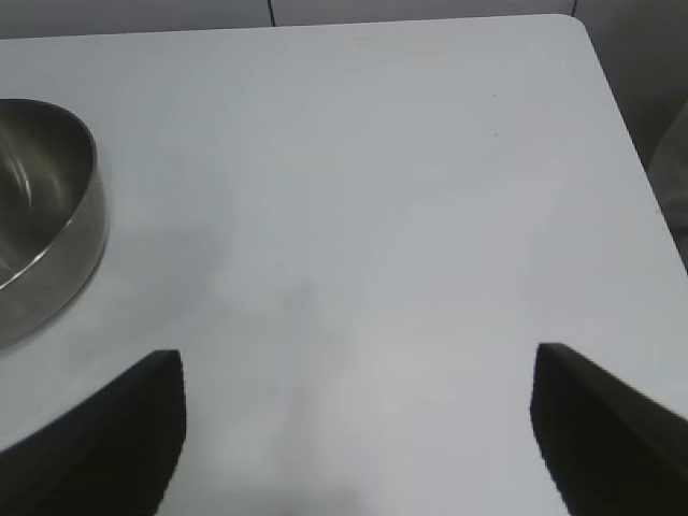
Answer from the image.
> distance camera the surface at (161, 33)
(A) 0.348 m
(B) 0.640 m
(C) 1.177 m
B
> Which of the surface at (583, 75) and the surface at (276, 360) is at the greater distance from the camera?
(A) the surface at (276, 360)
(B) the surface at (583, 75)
B
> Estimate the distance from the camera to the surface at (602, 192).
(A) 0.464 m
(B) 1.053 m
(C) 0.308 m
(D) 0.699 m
A
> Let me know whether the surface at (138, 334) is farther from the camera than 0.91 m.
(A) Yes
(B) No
B
